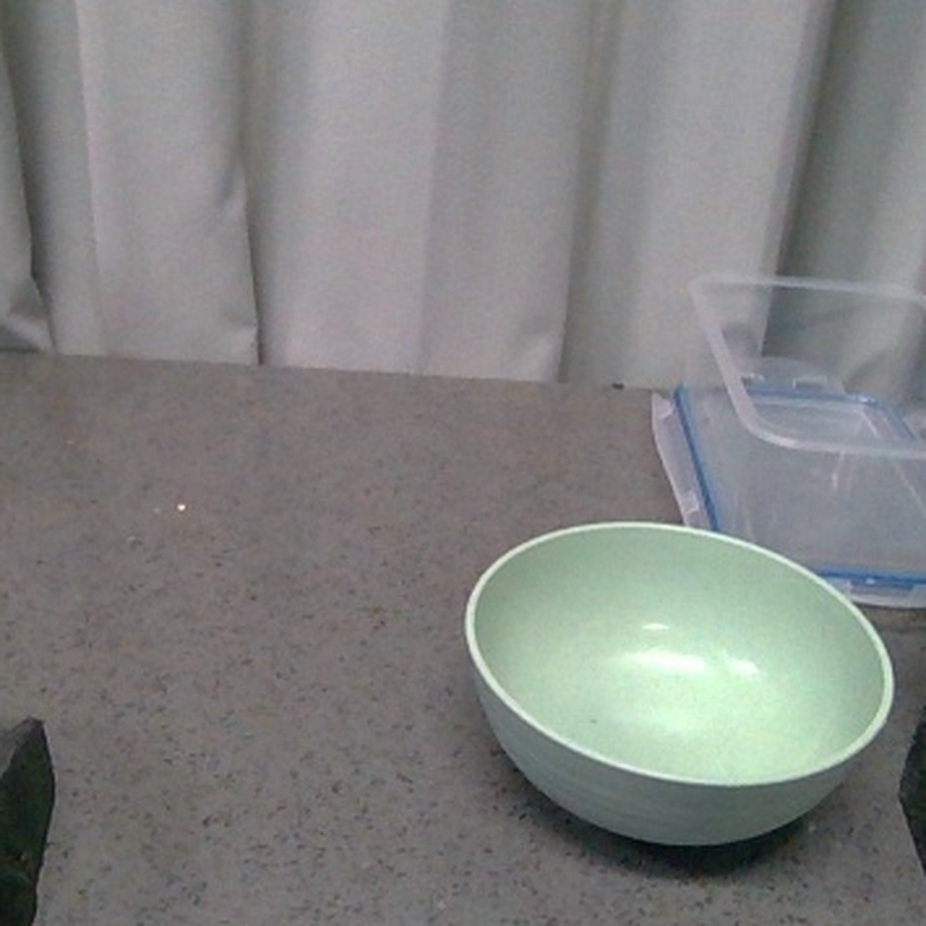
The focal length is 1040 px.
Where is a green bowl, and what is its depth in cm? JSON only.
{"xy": [679, 684], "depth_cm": 39.4}
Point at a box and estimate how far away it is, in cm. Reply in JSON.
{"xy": [836, 421], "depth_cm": 61.8}
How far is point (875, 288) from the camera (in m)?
0.620
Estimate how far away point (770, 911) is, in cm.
31.6
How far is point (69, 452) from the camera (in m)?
0.582
